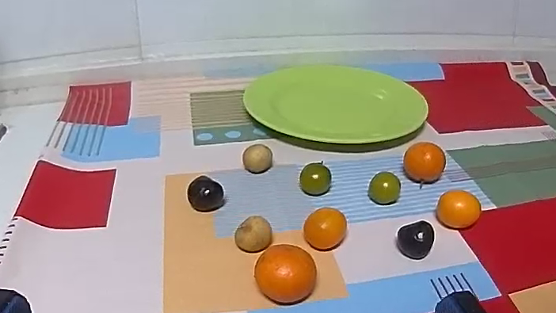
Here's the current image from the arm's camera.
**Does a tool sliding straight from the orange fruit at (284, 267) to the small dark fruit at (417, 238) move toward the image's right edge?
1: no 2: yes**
2

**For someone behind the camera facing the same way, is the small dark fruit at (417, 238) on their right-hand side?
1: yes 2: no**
1

